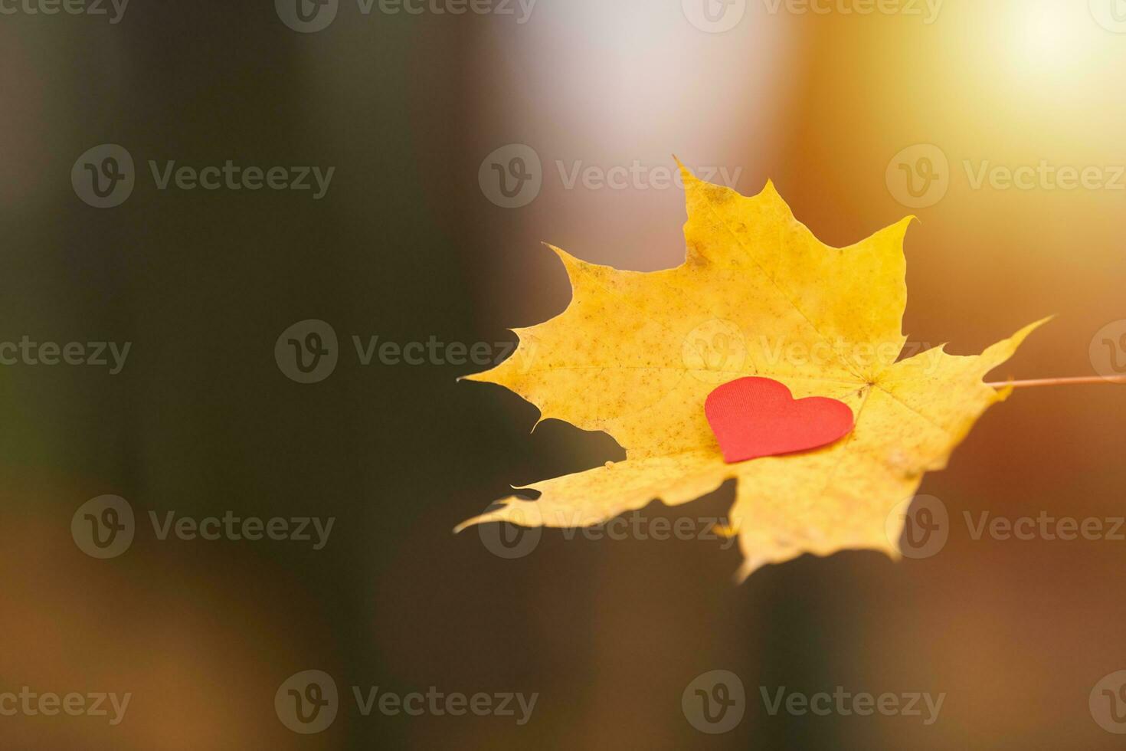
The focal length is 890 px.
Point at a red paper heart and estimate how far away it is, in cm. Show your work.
Location: (771, 419)
Edge pixels: (704, 413), (852, 424)
Apparent size = √((852 − 704)² + (424 − 413)²) = 148 px
Real size ≈ 3.2 cm
Depth = focal length × real size / apparent size = 890 × 3.2 / 148 = 19.2 cm
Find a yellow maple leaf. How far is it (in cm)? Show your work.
Location: (749, 333)
Edge pixels: (469, 378), (1006, 392)
Apparent size = √((1006 − 469)² + (392 − 378)²) = 537 px
Real size ≈ 12.4 cm
Depth = focal length × real size / apparent size = 890 × 12.4 / 537 = 20.6 cm
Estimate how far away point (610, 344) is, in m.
0.21
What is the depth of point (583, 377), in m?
0.21
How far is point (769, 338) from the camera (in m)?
0.21
